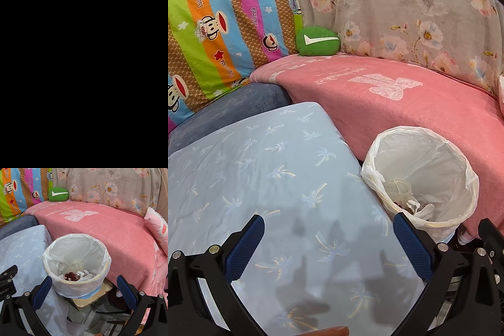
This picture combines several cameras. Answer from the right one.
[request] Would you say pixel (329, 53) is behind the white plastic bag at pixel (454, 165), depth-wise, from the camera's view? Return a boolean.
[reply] true
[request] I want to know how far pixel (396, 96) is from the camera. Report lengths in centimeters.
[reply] about 42 centimeters
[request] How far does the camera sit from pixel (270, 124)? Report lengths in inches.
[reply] about 17 inches
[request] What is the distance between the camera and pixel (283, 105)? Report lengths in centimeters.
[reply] about 78 centimeters
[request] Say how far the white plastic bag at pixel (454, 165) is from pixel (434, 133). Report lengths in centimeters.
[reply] about 9 centimeters
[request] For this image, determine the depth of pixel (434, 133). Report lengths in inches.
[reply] about 13 inches
